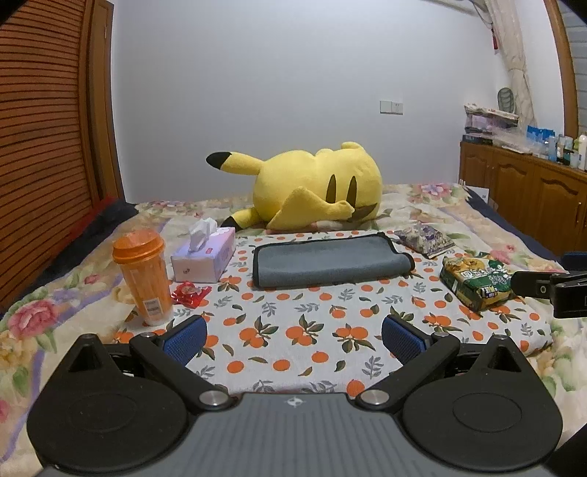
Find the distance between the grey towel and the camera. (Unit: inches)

20.4 in.

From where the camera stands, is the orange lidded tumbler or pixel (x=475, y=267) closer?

The orange lidded tumbler.

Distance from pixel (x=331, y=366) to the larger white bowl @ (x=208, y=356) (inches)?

No larger white bowl in view, so I can't say.

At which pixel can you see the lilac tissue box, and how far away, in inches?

(x=205, y=257), 18.5 in

